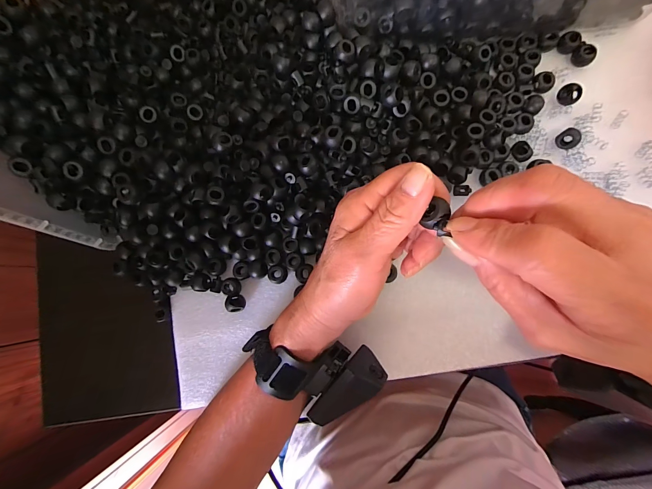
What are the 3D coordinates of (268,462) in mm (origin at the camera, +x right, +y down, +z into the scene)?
(-47, 179, 252)

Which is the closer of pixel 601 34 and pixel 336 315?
pixel 336 315

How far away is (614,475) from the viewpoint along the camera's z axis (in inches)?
18.90

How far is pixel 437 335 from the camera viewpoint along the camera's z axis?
0.269 meters

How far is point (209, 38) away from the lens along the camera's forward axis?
0.972 feet

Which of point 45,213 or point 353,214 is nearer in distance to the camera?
point 353,214

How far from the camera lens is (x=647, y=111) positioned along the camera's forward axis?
269mm

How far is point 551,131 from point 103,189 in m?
0.394

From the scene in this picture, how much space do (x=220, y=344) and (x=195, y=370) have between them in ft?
0.109

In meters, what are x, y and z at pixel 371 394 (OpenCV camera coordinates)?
(0.033, 0.110, 0.225)

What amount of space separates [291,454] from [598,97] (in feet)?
1.701

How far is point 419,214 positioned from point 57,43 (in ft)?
1.028

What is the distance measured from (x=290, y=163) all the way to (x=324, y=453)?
1.098ft

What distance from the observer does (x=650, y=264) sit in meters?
0.109

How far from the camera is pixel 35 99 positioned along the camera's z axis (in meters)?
0.236

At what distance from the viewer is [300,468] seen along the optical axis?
393 mm

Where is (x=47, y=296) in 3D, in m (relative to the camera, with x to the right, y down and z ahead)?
(-0.289, 0.054, 0.319)

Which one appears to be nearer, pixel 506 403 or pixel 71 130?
pixel 71 130

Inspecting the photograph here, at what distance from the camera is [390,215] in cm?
16.3

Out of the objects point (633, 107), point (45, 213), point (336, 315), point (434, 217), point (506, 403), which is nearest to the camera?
point (434, 217)

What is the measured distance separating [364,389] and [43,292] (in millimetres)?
338

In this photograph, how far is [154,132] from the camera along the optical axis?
276 millimetres

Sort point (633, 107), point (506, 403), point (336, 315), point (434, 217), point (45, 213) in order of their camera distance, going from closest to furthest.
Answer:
point (434, 217), point (336, 315), point (45, 213), point (633, 107), point (506, 403)
